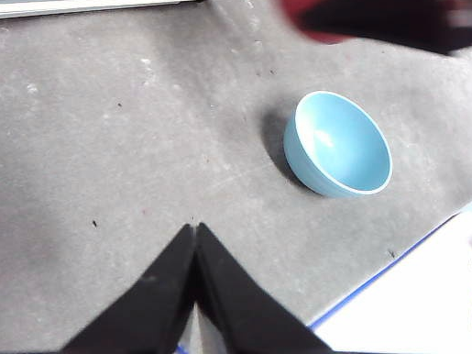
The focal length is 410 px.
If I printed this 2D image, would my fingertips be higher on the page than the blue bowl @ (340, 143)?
No.
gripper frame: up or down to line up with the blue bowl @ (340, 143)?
You'd move down.
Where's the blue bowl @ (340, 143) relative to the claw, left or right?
From what I can see, right.
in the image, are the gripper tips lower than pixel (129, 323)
No.
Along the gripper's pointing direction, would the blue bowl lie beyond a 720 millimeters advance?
No.
